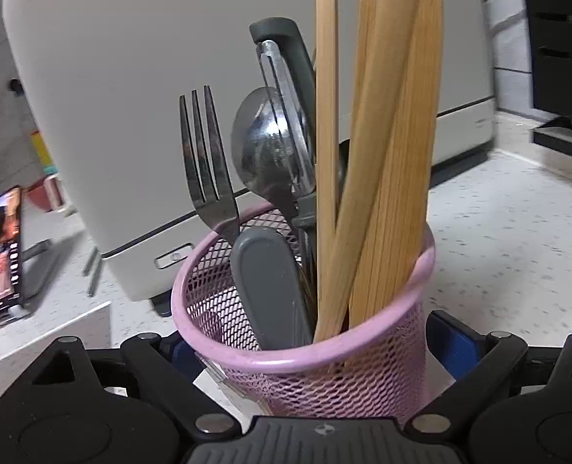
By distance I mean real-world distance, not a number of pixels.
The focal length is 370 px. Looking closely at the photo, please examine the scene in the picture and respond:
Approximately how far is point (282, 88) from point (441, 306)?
0.508ft

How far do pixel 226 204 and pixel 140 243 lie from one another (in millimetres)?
135

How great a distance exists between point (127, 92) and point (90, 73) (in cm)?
2.6

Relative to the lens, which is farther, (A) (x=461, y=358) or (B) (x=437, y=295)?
(B) (x=437, y=295)

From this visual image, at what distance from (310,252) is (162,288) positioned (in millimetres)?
173

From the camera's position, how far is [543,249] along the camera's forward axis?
0.207m

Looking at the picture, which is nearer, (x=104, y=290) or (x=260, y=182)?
(x=260, y=182)

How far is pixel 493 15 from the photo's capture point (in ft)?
0.869

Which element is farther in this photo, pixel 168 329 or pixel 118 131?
pixel 168 329

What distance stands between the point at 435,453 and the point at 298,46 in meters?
0.123

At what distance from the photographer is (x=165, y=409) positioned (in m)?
0.066

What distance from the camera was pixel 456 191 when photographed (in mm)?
296

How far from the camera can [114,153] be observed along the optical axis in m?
0.205

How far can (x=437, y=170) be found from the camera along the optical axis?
0.319 meters

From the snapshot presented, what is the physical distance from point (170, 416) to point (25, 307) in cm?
37.0

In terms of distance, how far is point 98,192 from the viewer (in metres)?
0.212

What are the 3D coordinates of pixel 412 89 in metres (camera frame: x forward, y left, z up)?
(0.083, -0.031, 0.036)

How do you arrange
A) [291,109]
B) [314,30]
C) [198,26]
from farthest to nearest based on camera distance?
1. [314,30]
2. [198,26]
3. [291,109]

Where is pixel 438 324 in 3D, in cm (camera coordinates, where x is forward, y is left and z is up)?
(12.3, -5.5, -3.4)

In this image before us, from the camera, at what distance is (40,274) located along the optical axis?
15.07 inches

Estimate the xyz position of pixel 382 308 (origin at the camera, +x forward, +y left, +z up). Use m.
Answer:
(0.098, -0.026, -0.021)

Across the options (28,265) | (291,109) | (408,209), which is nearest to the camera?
(408,209)

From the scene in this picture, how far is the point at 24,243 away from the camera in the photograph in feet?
1.663
